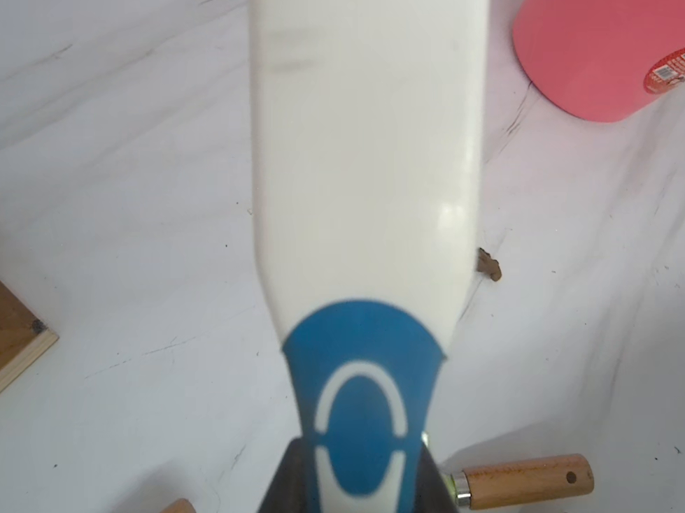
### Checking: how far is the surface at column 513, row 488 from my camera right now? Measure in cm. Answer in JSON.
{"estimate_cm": 30}

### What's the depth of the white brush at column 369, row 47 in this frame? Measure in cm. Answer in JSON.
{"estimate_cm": 6}

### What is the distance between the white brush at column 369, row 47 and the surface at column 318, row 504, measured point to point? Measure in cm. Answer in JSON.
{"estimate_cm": 6}

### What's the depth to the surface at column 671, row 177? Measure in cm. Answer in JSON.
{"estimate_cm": 46}

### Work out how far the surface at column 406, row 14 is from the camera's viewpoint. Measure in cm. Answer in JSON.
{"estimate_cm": 6}

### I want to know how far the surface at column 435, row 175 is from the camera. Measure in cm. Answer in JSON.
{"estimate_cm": 6}

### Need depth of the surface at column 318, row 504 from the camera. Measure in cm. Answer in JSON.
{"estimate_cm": 7}

